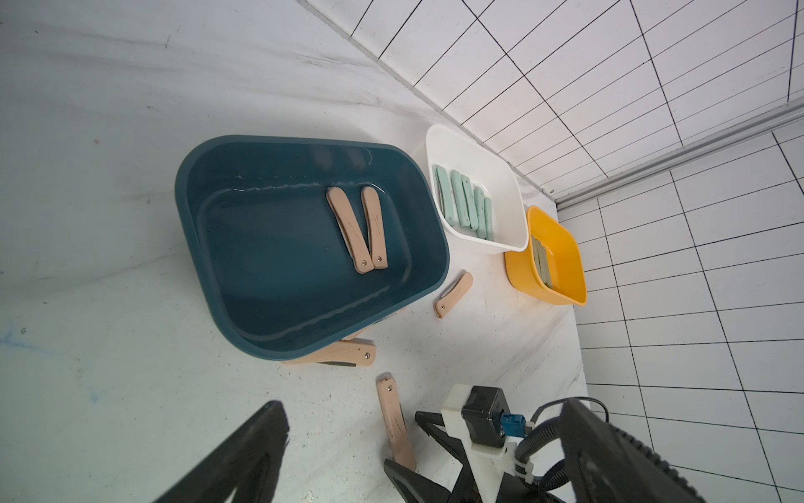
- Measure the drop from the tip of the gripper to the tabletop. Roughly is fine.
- 0.20 m
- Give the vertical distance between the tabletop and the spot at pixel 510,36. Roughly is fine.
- 0.15 m
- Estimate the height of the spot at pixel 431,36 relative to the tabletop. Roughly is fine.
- 0.06 m
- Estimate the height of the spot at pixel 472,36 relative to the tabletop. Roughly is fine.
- 0.11 m
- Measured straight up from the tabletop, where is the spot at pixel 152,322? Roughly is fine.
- 0.00 m
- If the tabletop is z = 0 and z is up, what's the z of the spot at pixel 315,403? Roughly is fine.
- 0.00 m
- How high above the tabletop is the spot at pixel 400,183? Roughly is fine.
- 0.04 m
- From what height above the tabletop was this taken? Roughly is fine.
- 0.28 m
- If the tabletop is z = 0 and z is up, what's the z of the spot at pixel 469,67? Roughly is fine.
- 0.07 m
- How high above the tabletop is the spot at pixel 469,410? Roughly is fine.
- 0.13 m
